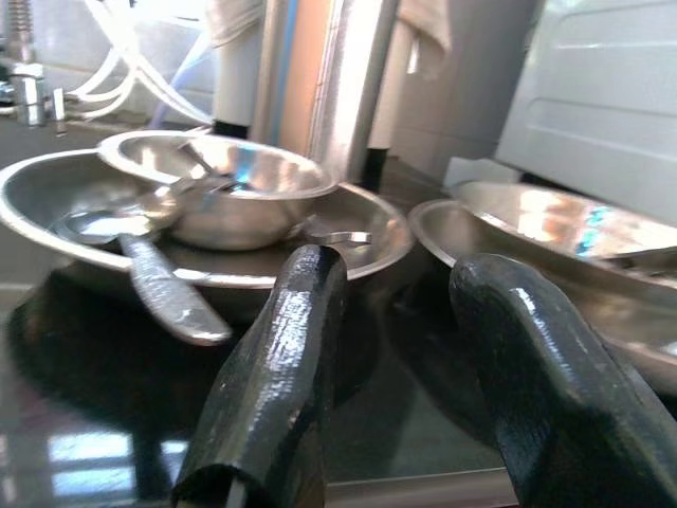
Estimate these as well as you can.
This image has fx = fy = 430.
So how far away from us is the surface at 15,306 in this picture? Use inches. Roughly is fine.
6 inches.

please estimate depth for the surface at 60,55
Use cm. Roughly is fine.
48 centimeters.

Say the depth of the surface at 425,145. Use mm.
674 millimeters.

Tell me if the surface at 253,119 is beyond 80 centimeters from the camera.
No.

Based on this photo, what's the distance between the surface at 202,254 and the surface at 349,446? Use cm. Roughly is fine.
12 centimeters.

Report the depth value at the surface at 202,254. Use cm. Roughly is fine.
21 centimeters.

